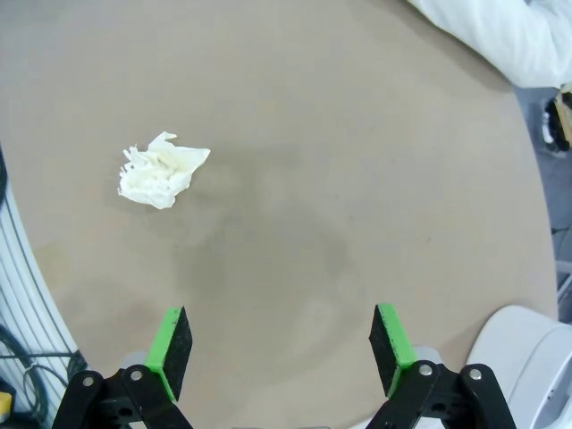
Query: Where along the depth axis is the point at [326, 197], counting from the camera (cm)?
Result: 29.9 centimetres
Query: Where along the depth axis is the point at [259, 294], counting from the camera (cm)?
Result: 29.9 centimetres
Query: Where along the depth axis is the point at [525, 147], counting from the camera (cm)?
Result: 32.7 centimetres
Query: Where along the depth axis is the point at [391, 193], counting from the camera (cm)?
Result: 30.7 centimetres
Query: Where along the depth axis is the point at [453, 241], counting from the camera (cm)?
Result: 32.1 centimetres
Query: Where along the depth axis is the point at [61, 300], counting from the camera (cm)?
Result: 27.4 centimetres
